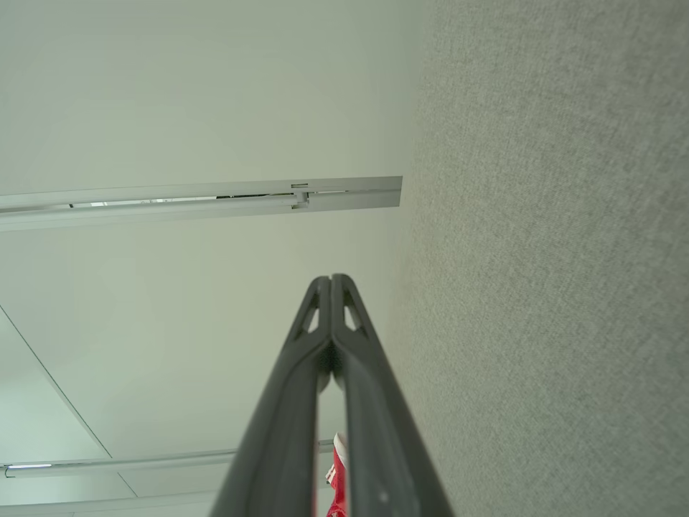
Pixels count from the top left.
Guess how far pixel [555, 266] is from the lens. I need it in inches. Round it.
7
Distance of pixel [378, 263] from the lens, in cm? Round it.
89
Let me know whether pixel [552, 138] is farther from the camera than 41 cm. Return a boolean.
False
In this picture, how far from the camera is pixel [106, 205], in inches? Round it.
28
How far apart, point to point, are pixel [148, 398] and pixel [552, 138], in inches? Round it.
49
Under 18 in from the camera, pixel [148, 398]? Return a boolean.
False
